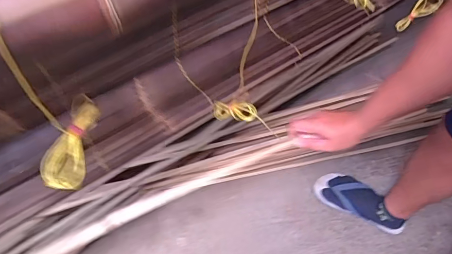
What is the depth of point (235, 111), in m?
0.507
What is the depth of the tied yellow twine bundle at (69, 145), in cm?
34.6
